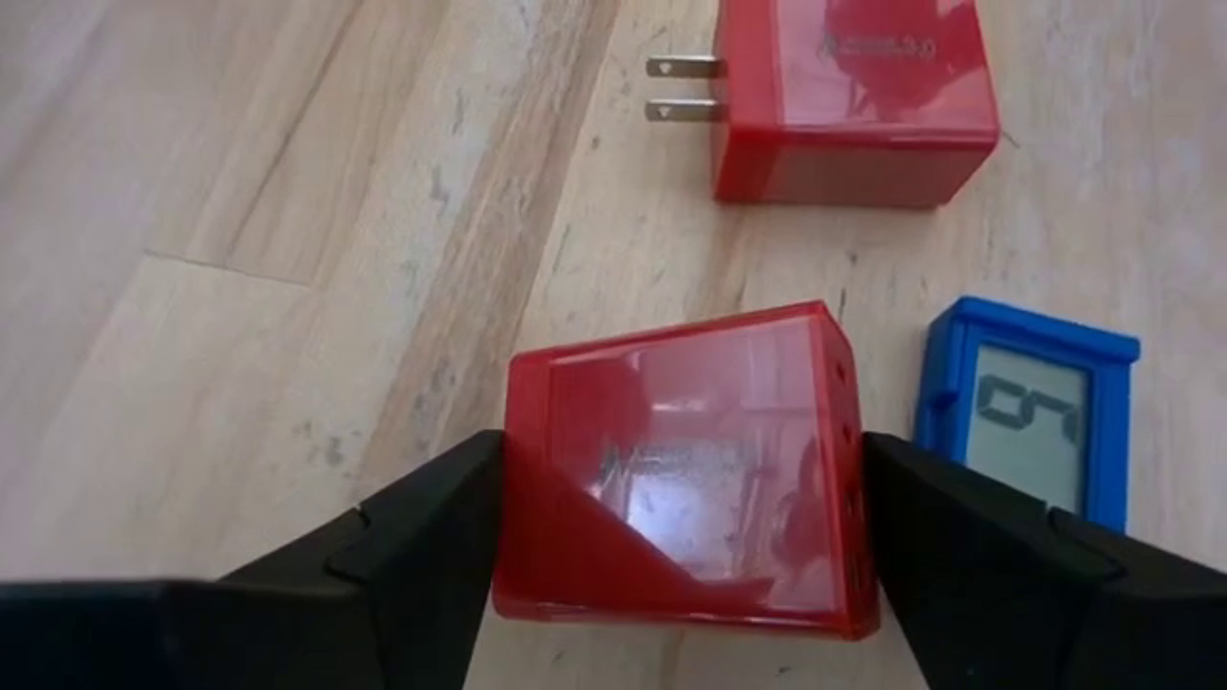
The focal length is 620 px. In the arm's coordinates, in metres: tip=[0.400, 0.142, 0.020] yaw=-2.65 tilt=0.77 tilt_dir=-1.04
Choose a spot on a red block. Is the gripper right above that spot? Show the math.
Red block: pixel (683, 487)
Where the gripper would land: (677, 453)
Offset right in the picture ≈ 0.000 m
Offset up in the picture ≈ -0.009 m
Picture right, in the arm's axes = (cos(yaw), sin(yaw)) = (cos(-2.65), sin(-2.65)) = (-0.882, -0.472)
Picture up, in the arm's axes = (-sin(yaw), cos(yaw)) = (0.472, -0.882)
Move = offset right × picture right + offset up × picture up = 0.000 × (-0.882, -0.472) + (-0.009) × (0.472, -0.882) = (-0.004, 0.008) m
Target = tip + move = (0.400, 0.142) + (-0.004, 0.008) = (0.396, 0.150) m
Length of the move = √((-0.004)² + 0.008²) = 0.009 m
Lined up (within 0.02 m)? 0.009 < 0.02, so yes
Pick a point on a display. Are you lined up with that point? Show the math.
Display: pixel (1024, 414)
Where the gripper would land: (677, 453)
Offset right in the picture ≈ 0.067 m
Offset up in the picture ≈ 0.009 m
Picture right, in the arm's axes = (cos(yaw), sin(yaw)) = (cos(-2.65), sin(-2.65)) = (-0.882, -0.472)
Picture up, in the arm's axes = (-sin(yaw), cos(yaw)) = (0.472, -0.882)
Move = offset right × picture right + offset up × picture up = 0.067 × (-0.882, -0.472) + 0.009 × (0.472, -0.882) = (-0.055, -0.040) m
Target = tip + move = (0.400, 0.142) + (-0.055, -0.040) = (0.345, 0.102) m
Length of the move = √((-0.055)² + (-0.040)²) = 0.068 m
Lined up (within 0.02 m)? 0.068 ≥ 0.02, so no
